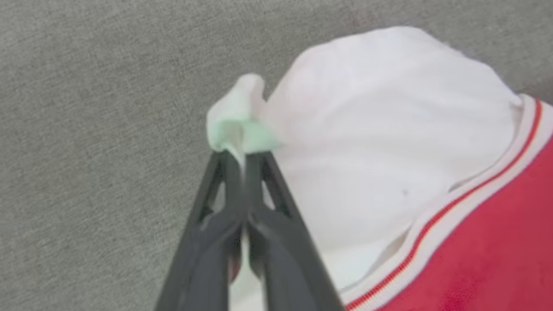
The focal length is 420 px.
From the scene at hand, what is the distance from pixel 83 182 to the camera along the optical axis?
0.209m

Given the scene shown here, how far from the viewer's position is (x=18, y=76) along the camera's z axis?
8.24 inches

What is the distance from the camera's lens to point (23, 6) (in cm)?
21.2

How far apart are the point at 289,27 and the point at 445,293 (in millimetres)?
150

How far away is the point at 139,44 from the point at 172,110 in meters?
0.041

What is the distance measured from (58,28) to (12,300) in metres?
0.140

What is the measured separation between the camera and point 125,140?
0.694ft

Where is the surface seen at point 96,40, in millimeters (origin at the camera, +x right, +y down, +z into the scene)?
(-98, -62, 213)

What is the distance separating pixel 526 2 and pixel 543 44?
1.02 inches

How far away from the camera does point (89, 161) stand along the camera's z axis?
21.0 centimetres

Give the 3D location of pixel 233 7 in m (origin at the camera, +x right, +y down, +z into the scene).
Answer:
(-0.024, -0.081, 0.220)

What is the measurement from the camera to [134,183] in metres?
0.211

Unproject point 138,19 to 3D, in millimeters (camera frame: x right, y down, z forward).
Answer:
(-76, -74, 216)

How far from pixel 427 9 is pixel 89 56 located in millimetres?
188

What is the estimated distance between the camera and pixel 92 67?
21.2cm

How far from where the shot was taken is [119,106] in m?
0.212

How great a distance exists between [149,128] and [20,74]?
76mm

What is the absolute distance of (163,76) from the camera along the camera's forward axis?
21.5cm
